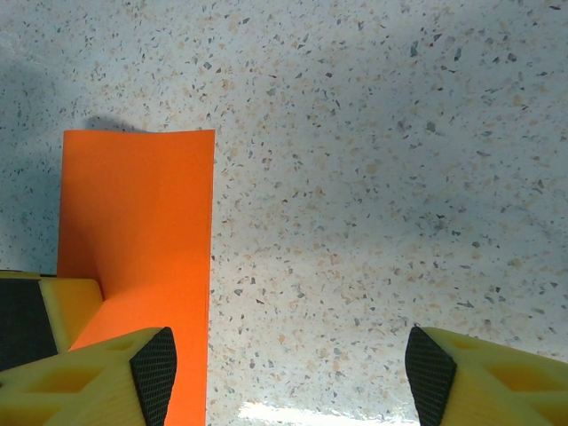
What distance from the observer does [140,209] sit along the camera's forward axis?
7.35 inches

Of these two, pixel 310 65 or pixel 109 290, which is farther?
pixel 109 290

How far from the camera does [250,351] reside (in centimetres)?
16.4

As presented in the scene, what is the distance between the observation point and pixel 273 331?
159 mm

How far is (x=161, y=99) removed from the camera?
0.19m

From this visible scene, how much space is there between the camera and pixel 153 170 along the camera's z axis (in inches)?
7.31

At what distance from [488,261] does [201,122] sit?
0.14m

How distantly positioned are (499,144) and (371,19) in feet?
0.23

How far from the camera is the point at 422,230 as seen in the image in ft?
0.44

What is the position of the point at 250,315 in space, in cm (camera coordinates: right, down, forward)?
(-1.6, 4.7, 16.4)

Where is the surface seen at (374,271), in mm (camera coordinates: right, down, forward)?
(37, 22, 142)

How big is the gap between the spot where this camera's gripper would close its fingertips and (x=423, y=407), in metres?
0.04

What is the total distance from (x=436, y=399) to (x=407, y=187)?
0.08 meters

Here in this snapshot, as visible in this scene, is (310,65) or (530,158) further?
(310,65)

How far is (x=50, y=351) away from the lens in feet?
0.48

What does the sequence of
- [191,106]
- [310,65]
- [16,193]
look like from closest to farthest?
[310,65], [191,106], [16,193]

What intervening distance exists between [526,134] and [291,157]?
0.294 ft

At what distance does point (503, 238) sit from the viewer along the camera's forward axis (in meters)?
0.12

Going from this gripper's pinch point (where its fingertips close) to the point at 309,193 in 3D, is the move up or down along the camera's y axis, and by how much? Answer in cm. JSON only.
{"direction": "up", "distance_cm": 4.5}

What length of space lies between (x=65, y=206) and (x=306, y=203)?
0.490 feet

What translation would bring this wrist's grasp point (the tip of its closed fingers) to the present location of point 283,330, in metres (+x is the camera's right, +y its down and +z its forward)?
(-0.002, 0.017, 0.064)

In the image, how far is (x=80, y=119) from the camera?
0.692 ft

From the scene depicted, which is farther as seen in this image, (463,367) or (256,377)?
(256,377)

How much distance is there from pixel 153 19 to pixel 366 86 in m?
0.13

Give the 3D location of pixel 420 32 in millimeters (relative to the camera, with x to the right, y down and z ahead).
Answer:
(53, -73, 136)

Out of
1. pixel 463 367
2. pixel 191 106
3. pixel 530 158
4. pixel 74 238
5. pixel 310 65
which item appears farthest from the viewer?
pixel 74 238

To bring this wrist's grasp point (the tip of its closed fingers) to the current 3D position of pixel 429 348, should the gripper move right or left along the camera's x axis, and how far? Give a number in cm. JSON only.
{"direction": "right", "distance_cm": 3.2}
